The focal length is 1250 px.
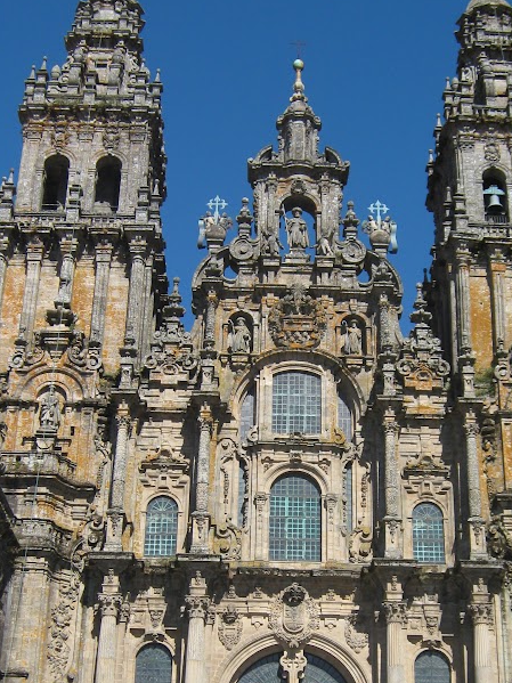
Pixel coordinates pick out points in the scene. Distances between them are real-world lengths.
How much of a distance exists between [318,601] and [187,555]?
13.4ft

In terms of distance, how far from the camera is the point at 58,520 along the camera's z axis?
116 ft

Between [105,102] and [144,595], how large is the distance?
17.8 m

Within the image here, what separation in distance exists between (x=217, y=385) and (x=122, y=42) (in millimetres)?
16425

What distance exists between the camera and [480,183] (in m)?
42.2

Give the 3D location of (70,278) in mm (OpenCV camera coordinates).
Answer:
(-5874, -1974, 39666)

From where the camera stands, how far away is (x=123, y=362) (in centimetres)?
3720

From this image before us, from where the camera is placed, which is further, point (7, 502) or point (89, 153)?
point (89, 153)

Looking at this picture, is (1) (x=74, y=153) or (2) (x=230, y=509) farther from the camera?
(1) (x=74, y=153)

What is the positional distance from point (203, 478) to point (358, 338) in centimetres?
709

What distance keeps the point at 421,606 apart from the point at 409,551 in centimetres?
159

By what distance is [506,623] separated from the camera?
34.0m

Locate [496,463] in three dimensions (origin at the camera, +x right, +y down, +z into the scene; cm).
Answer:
(713, 361, 3663)

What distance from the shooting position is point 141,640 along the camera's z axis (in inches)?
1355

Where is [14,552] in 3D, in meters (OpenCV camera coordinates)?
(-6.55, 5.71, 33.63)

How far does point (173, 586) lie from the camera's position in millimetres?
34888

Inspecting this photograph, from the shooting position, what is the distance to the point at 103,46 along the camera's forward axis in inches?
1863

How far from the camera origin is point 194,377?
3804 cm

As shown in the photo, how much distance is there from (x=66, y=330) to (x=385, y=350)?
9.79 m

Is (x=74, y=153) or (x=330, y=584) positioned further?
(x=74, y=153)

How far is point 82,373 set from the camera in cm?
3790
